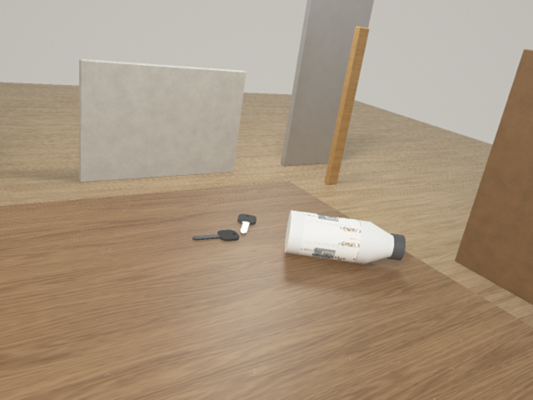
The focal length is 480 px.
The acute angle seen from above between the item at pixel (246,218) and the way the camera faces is 2 degrees.
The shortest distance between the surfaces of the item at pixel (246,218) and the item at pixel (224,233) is 0.2 in.
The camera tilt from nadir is 69 degrees.
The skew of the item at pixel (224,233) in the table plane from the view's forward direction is 60 degrees.
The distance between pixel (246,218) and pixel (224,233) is 2.2 in.
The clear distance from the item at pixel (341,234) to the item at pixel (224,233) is 2.2 in.
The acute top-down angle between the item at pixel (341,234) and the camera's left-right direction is 2 degrees.
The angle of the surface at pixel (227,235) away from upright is 88 degrees.
